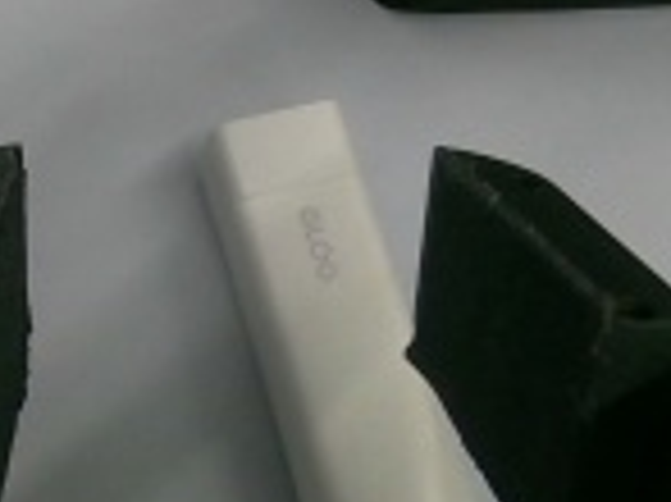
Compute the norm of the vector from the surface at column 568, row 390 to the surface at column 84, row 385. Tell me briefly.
Somewhere around 9.0 centimetres.
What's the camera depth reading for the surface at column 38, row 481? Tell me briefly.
It's about 14.5 centimetres away.
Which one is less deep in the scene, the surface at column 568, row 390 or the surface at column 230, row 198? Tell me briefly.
The closer one is the surface at column 568, row 390.
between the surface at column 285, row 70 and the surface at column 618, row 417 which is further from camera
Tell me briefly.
The surface at column 285, row 70 is the more distant one.
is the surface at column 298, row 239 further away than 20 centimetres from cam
No.
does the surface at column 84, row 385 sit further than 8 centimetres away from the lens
Yes.
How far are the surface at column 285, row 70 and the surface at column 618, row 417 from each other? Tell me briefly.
Estimated: 10.4 centimetres.
